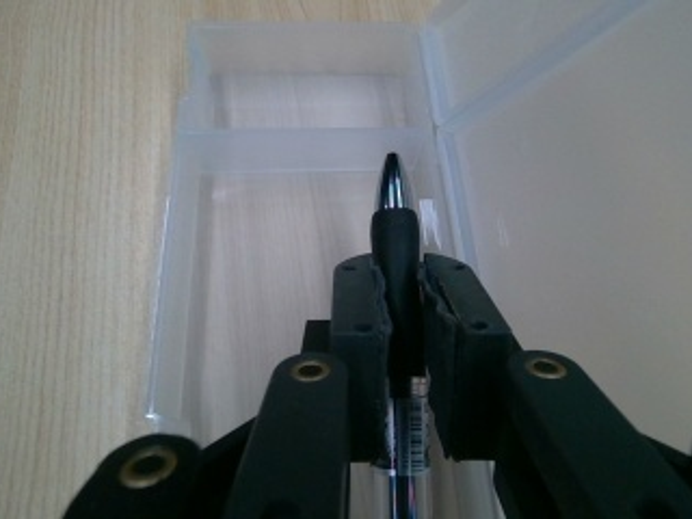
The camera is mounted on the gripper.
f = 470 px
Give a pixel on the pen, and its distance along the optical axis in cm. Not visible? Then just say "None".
<398, 230>, 9.4 cm
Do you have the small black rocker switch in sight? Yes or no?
No.
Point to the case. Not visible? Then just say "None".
<271, 260>
